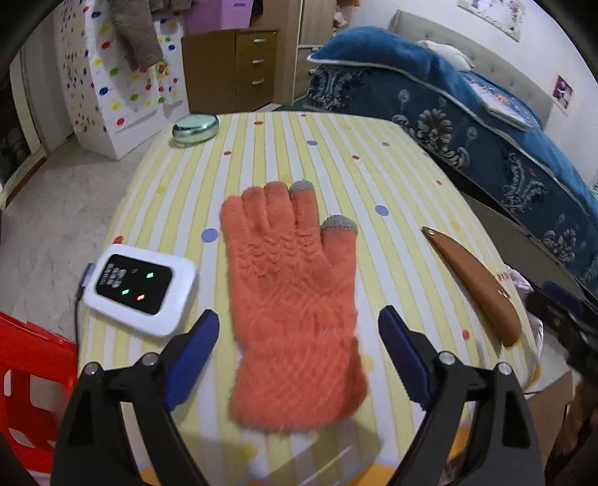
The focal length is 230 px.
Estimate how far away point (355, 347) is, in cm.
13.1
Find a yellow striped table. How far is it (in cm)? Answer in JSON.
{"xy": [336, 164], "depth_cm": 25.4}
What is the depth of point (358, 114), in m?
0.49
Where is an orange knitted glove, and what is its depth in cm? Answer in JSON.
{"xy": [292, 292], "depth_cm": 14.8}
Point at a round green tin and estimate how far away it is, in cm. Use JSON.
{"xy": [193, 129], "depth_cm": 25.4}
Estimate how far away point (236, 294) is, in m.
0.15
